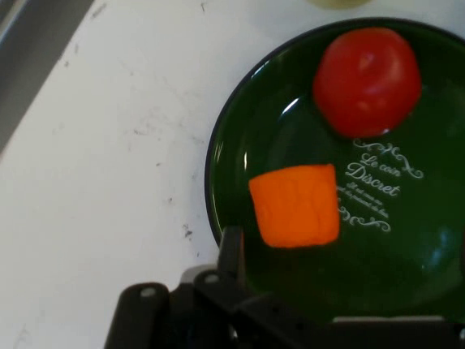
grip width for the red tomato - 6.9 cm
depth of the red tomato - 31.0 cm
